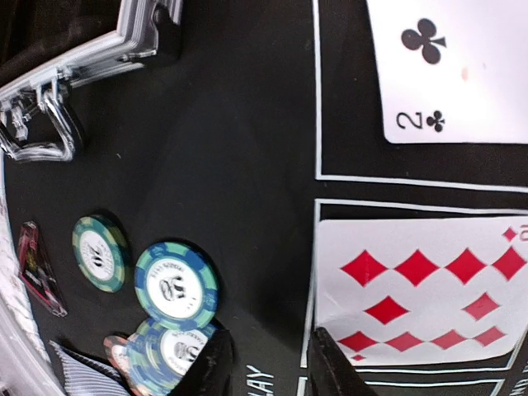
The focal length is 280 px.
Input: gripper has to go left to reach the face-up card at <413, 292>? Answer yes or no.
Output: no
